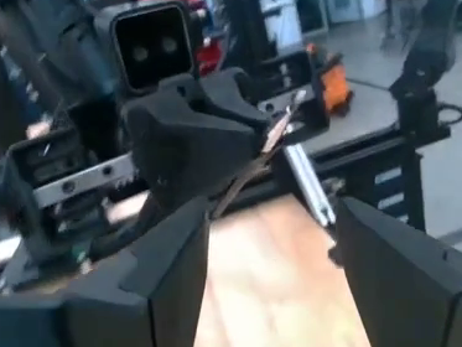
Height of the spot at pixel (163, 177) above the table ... 0.21 meters.
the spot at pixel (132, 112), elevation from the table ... 0.25 meters.
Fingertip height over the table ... 0.22 meters.
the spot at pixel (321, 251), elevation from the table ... 0.00 meters.
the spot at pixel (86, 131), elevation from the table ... 0.22 meters.
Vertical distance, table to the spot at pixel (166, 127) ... 0.24 meters.
